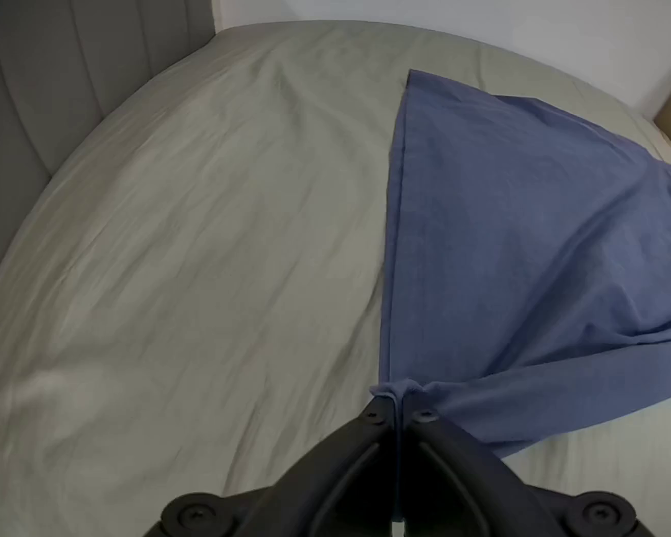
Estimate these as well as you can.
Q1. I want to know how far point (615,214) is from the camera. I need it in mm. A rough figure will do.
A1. 196

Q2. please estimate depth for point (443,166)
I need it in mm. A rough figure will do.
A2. 234

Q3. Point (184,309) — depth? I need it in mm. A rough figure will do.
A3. 179

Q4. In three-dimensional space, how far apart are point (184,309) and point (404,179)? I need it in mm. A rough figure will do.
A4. 193

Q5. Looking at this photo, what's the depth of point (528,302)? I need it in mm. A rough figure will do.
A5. 166

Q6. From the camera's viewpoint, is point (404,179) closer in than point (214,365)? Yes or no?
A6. no

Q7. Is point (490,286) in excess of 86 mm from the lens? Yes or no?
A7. yes

